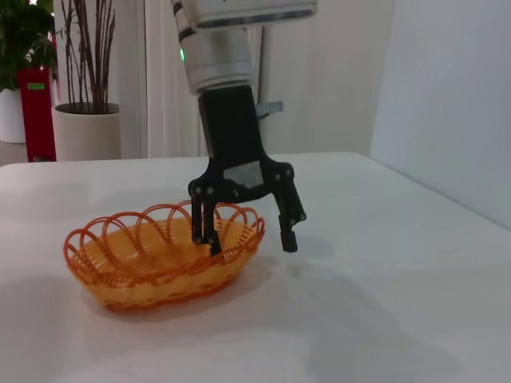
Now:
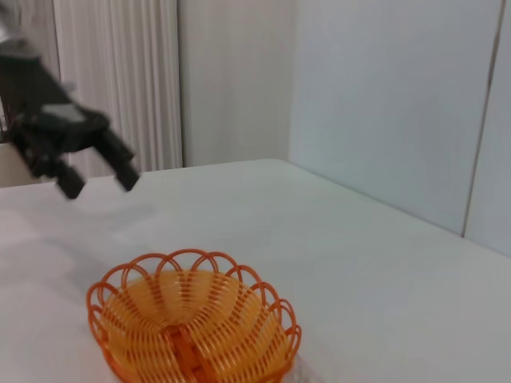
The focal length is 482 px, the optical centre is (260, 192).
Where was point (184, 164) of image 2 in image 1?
hidden
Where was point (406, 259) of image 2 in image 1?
[496, 276]
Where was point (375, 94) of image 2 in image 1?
[475, 89]
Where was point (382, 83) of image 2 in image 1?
[484, 78]
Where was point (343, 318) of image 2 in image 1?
[423, 336]
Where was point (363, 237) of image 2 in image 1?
[448, 245]
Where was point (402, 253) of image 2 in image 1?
[493, 268]
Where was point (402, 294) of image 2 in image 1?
[491, 316]
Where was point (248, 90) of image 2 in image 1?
[331, 77]
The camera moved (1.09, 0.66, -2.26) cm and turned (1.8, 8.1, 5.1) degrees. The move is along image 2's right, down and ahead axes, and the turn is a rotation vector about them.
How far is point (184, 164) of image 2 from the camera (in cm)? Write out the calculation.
In image 1: hidden, so can't triangulate
Depth ≈ 199.2 cm
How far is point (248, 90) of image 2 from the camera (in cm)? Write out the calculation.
In image 1: (331, 77)
Lens distortion: small
Without the rotation = (331, 77) rotated by (-1.8, -8.1, -5.1) degrees = (253, 91)
Disparity in x = 253 - 248 = 5 px, too small to triangulate
Depth ≈ 138.7 cm
